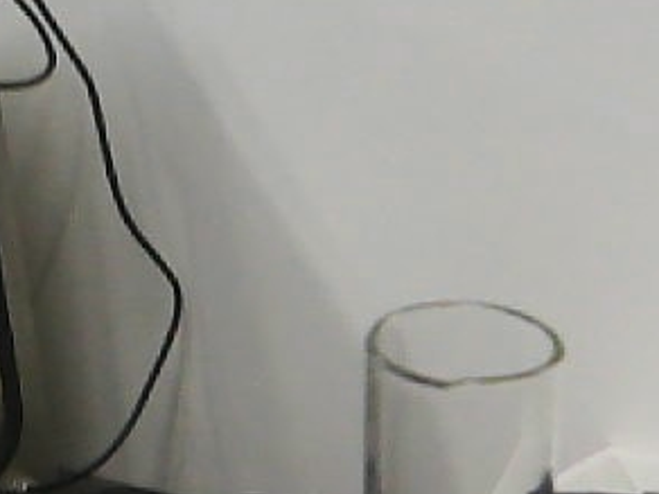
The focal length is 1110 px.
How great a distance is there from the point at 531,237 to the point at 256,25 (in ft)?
1.043

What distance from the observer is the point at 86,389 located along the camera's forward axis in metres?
1.166

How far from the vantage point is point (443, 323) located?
11.1cm

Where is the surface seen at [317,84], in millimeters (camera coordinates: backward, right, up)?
(-919, -9, 132)

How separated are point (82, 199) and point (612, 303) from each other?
572mm

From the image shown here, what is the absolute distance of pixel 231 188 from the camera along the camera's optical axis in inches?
39.53

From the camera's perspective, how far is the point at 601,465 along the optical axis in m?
0.764

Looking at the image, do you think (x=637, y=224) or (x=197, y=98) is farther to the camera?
(x=197, y=98)

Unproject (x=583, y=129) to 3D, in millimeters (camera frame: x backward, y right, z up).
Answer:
(-748, 172, 80)

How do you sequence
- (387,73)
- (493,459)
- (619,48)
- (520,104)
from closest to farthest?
(493,459), (619,48), (520,104), (387,73)

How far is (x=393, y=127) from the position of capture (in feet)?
2.852

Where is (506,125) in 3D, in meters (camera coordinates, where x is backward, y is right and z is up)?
(-0.793, 0.126, 0.087)

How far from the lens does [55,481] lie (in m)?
1.067

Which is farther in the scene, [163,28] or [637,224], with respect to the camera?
[163,28]

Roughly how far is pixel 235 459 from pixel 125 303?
0.618ft

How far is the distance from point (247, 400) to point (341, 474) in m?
0.124

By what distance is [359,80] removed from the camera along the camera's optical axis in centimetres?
88.8

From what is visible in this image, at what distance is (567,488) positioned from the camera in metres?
0.759

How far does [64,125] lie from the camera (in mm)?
1113

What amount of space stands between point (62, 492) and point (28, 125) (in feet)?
1.201

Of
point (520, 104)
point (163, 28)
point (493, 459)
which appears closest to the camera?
point (493, 459)

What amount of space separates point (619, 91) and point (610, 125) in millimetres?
23

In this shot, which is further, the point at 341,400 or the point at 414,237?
the point at 341,400
